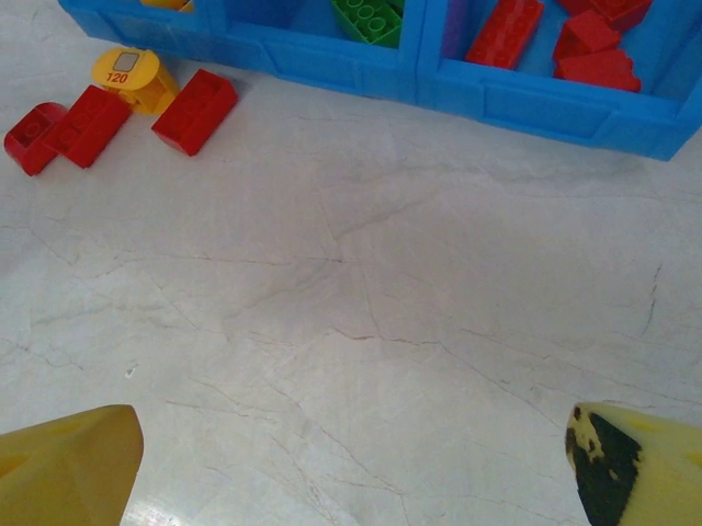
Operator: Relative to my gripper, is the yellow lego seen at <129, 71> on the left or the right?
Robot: left
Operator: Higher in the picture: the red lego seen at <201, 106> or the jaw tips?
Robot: the red lego seen at <201, 106>
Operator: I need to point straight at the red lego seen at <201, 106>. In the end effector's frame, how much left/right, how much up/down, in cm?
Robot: 11.4 to the left; 3.6 up
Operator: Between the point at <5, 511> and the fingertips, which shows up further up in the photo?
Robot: the fingertips
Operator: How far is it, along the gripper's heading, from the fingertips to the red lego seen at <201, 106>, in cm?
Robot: 28.1
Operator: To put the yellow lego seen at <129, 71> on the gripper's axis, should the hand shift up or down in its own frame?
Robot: up
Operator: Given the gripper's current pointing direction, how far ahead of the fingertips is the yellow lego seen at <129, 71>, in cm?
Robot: 30.5
